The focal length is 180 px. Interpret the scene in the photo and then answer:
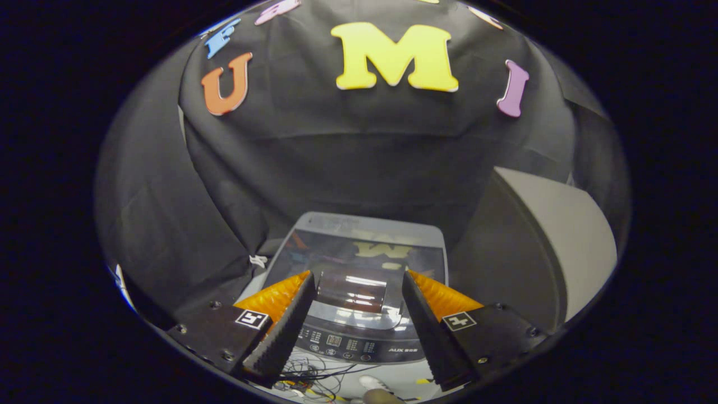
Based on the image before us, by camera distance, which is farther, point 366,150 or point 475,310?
point 366,150

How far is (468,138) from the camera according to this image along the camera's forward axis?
35.3 centimetres

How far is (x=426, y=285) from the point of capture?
12.0 centimetres

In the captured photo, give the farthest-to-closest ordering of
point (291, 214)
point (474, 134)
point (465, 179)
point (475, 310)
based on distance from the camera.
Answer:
point (291, 214)
point (465, 179)
point (474, 134)
point (475, 310)

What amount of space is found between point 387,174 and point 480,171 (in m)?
0.254

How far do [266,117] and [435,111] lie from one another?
42.0cm

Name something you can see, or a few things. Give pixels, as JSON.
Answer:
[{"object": "shoe", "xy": [374, 384]}, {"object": "orange digit display", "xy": [334, 340]}, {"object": "grey top-loading washing machine", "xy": [367, 224]}, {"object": "grey box", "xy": [561, 235]}]

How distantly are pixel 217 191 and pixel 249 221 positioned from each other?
0.191 m

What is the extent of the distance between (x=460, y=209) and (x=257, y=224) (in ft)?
2.314

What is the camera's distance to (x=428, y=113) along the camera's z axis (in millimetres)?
331

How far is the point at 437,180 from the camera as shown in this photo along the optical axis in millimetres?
436

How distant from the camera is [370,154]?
41.7 cm

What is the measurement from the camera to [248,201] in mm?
571

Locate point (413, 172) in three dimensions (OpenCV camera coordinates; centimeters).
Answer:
(12.2, -9.1, 43.2)

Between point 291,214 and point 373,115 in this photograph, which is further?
point 291,214

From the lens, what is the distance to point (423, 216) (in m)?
0.503

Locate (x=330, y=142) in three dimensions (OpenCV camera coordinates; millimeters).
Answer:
(-82, -172, 408)

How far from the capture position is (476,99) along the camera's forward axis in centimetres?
27.9
